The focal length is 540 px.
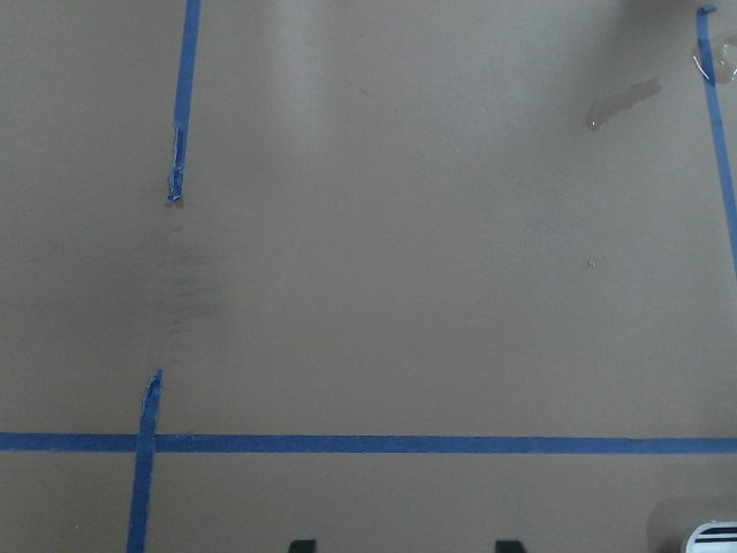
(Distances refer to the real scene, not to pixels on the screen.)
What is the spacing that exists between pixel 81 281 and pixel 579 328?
319 mm

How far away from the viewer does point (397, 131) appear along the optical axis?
1.235ft

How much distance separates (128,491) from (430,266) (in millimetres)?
225

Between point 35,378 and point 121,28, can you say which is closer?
point 35,378

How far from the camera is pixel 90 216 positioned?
1.099 ft

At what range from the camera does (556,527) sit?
12.87 inches

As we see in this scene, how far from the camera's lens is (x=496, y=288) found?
35.9 cm

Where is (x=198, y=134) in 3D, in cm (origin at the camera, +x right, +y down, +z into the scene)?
(-11.4, -9.7, 35.7)

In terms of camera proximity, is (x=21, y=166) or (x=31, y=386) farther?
(x=21, y=166)

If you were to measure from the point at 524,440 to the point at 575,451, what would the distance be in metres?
0.034

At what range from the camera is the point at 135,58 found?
364 mm

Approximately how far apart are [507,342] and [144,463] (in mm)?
232

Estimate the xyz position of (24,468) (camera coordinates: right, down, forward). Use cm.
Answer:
(-19.2, 10.5, 29.7)

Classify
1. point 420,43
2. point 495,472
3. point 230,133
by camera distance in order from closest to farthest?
point 495,472
point 230,133
point 420,43

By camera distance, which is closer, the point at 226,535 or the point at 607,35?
the point at 226,535

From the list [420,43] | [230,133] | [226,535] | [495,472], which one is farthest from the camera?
[420,43]

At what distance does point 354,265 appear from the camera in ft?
1.147

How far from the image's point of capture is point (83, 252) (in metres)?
0.329

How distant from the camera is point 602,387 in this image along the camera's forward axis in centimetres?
35.2

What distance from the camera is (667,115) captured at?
16.10 inches

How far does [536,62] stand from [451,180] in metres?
0.121

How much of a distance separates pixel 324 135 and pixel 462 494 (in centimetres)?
25.0

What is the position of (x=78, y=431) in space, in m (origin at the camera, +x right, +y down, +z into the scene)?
(-0.166, 0.087, 0.305)
